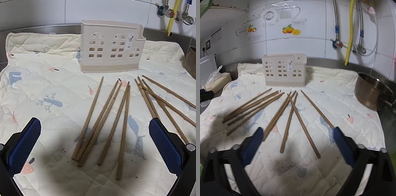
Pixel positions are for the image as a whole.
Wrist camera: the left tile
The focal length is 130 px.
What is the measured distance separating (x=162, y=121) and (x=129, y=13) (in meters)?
0.402

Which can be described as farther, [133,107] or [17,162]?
[133,107]

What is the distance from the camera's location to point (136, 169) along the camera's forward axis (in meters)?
0.191

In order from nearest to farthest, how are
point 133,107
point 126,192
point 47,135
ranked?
point 126,192 → point 47,135 → point 133,107

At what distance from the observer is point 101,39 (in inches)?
12.68

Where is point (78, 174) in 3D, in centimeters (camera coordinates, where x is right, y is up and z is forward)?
(-2.9, -11.9, 18.1)

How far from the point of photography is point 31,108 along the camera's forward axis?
0.866 ft

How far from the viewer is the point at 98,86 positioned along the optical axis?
344 millimetres

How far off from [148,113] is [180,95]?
0.144 meters

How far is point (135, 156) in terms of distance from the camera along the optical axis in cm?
21.1

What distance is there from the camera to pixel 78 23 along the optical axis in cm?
40.7

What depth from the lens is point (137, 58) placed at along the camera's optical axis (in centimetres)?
40.0

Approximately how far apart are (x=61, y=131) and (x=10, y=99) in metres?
0.153

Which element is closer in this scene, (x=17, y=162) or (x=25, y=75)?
(x=17, y=162)

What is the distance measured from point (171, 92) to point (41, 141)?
34.8 cm

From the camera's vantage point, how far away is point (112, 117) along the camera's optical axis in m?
0.274

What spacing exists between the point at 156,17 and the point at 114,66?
1.046 ft

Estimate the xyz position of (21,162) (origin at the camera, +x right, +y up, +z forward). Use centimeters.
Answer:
(-4.9, -4.4, 7.0)

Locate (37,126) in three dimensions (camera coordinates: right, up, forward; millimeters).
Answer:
(-49, -24, 101)

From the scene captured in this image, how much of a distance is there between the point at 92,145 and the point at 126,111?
10.7 centimetres

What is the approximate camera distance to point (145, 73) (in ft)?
1.351

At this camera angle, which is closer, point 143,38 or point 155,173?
point 155,173

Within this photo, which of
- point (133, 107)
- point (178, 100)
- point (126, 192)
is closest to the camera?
point (126, 192)
